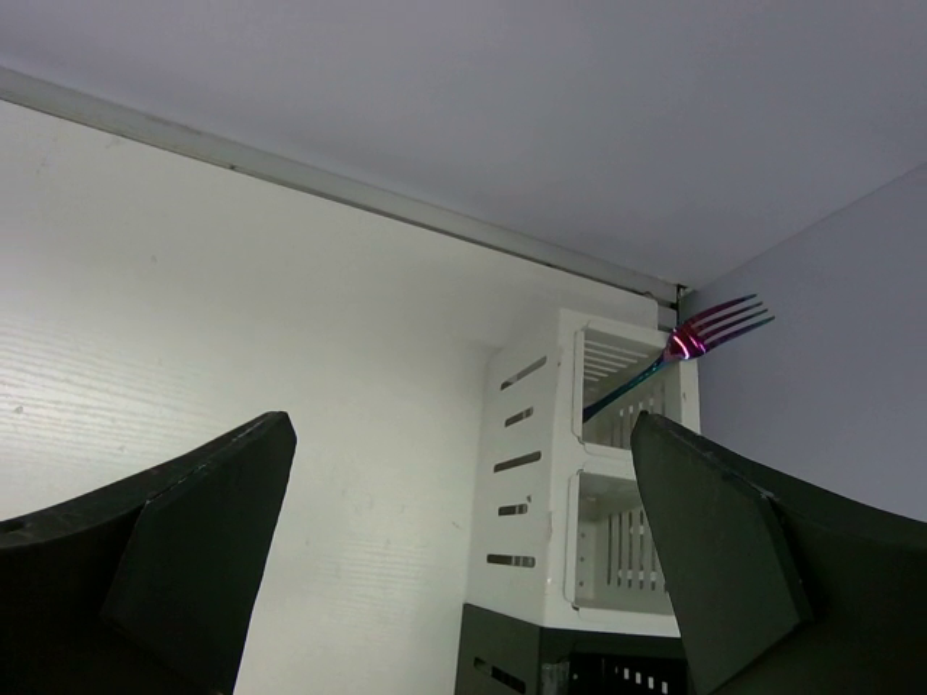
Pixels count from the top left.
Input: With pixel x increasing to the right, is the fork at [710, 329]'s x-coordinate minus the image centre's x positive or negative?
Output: positive
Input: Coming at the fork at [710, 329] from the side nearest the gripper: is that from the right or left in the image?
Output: left
